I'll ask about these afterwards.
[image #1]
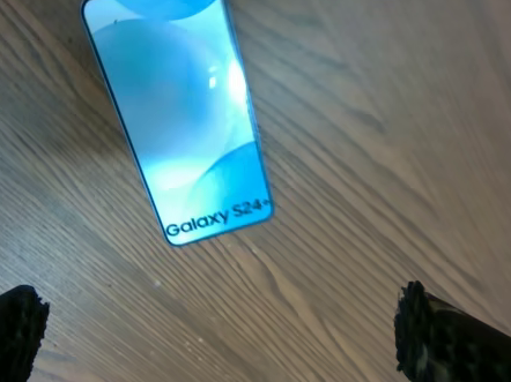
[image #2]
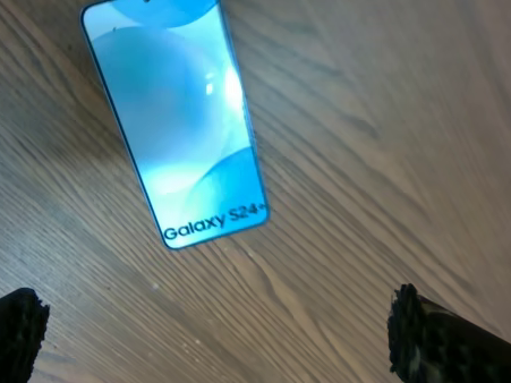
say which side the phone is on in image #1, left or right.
left

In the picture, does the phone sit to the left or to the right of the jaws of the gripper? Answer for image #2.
left

